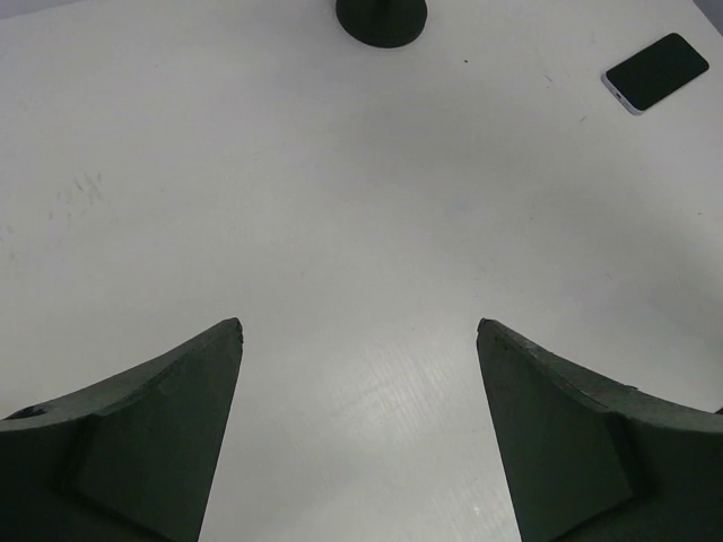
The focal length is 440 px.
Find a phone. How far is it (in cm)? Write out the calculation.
Position in the image: (669, 64)
Opposite edges: (641, 51), (669, 94)
Span in the image = sqrt((669 - 641)**2 + (94 - 51)**2) = 51 px
Actual span ~ 6.8 cm
Depth = focal length * actual span / span in the image = 440 * 6.8 / 51 = 58.7 cm
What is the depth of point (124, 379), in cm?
9.3
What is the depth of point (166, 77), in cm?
47.2
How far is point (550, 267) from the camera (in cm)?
46.5
